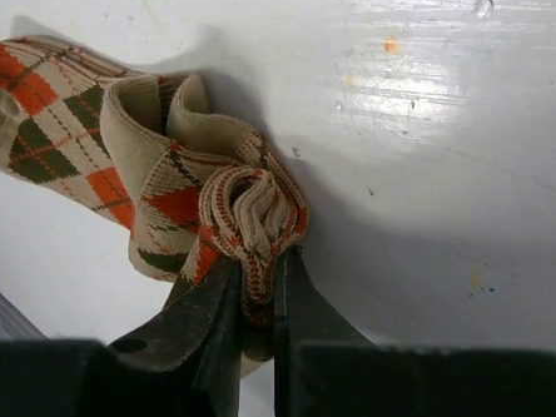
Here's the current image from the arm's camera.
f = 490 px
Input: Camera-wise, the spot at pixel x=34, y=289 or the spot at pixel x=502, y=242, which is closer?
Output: spot at pixel x=502, y=242
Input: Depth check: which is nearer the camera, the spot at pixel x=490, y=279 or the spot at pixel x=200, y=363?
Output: spot at pixel x=200, y=363
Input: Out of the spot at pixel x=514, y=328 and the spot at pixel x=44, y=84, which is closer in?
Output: spot at pixel x=514, y=328
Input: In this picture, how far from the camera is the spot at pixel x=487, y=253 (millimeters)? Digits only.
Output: 111
